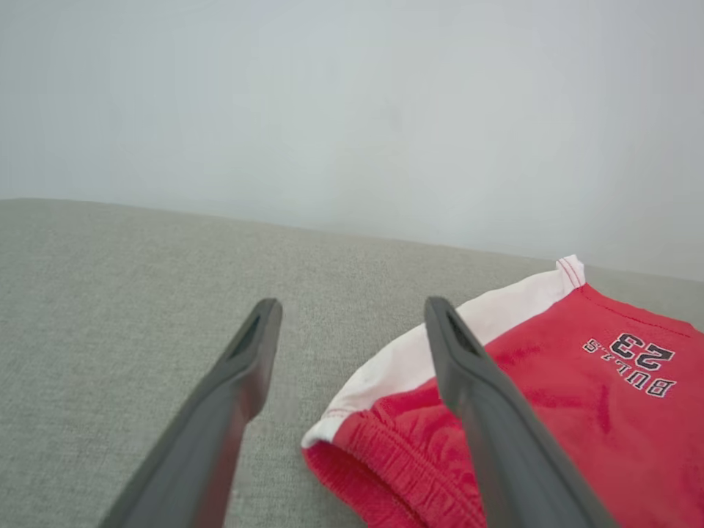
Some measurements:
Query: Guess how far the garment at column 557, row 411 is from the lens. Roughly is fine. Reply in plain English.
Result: Close to 202 mm.
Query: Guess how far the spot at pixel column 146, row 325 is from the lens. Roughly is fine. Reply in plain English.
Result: Close to 219 mm.
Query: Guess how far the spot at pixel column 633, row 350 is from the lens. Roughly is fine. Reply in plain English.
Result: Close to 259 mm.
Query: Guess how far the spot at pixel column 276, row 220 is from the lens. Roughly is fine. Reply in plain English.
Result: Close to 624 mm.
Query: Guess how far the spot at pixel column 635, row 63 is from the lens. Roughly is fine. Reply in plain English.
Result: Close to 518 mm.
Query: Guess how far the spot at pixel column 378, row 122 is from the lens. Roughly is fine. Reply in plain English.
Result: Close to 543 mm.
